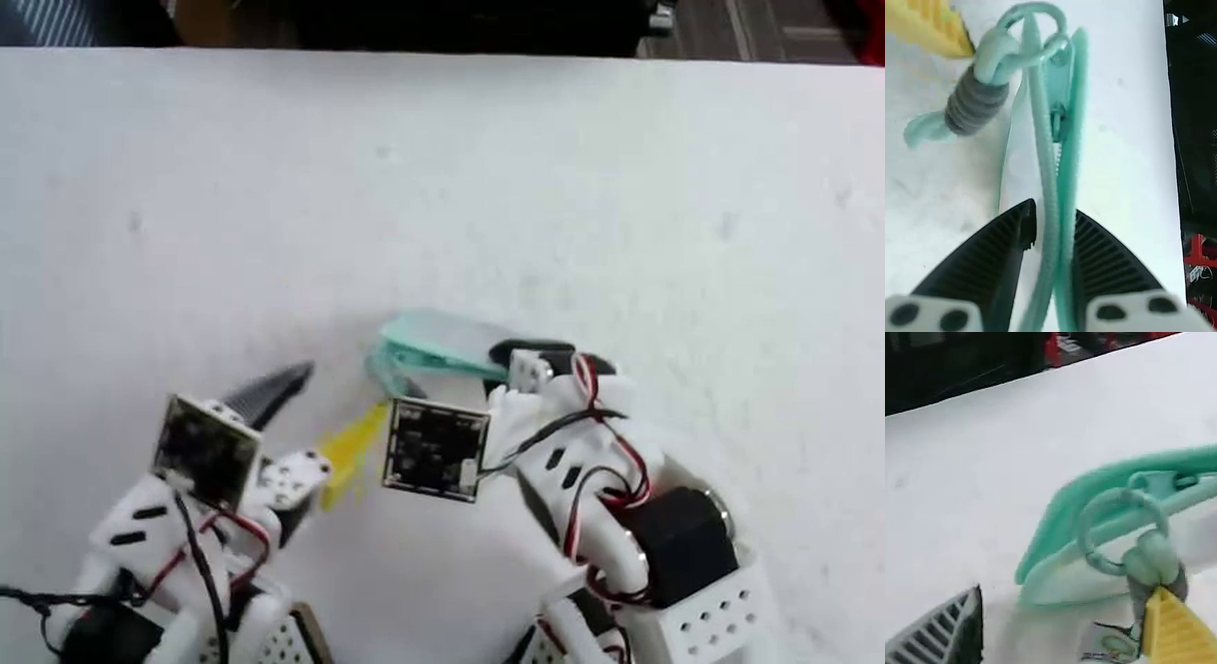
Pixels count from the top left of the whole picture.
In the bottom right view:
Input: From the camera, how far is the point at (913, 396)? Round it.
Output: 66 cm
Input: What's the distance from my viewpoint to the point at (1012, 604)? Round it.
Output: 31 cm
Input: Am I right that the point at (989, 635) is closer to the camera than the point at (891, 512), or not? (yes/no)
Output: Yes
